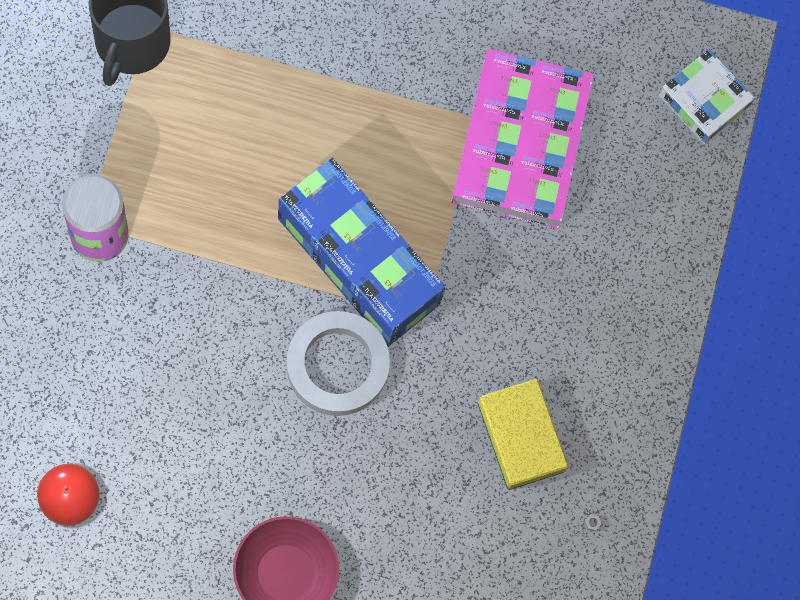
pixel 20,197 z distance from camera	250cm
depth to pixel 127,6	257cm
lens-to-box at 706,96 distance	256cm
the can at 95,217 camera range	238cm
camera-to-sponge at 522,434 distance	244cm
the mug at 130,35 depth (from camera)	256cm
pixel 20,291 range from camera	247cm
farther one between pixel 647,433 and pixel 764,138	pixel 764,138
